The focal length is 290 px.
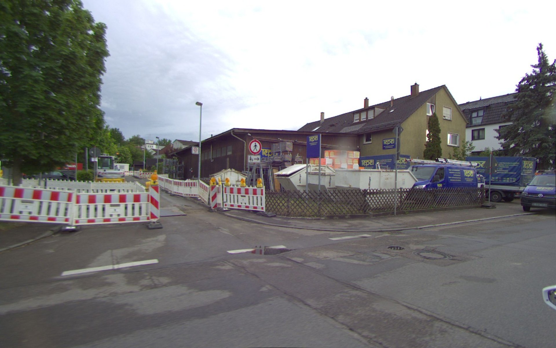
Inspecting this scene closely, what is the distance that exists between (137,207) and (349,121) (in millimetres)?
27451

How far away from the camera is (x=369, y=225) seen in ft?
31.7

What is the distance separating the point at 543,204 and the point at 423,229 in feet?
42.2

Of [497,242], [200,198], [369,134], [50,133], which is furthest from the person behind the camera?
[369,134]

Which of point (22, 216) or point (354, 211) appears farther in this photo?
point (354, 211)

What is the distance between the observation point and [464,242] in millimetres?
6978

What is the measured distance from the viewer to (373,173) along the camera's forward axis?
13.2 m

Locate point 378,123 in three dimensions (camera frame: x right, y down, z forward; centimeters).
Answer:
(991, -512, 2878)

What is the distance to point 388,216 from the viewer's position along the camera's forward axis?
1123 cm

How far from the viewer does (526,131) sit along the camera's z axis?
933 inches

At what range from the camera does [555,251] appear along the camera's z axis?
5.98m

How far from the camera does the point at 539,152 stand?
2281 centimetres

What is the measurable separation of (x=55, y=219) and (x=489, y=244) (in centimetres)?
1140

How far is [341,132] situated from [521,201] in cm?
1679

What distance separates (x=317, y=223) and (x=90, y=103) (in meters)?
8.59

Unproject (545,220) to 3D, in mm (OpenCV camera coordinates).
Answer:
(9581, 1552, 10296)

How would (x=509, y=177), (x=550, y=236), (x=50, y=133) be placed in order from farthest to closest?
(x=509, y=177), (x=50, y=133), (x=550, y=236)

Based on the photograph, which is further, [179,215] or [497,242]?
[179,215]

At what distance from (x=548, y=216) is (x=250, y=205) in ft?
39.6

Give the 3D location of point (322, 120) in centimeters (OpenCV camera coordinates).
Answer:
(668, -849, 4527)

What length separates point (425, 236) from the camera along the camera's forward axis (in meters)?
7.71

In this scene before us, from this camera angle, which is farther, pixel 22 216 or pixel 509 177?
pixel 509 177

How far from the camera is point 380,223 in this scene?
9.97 metres
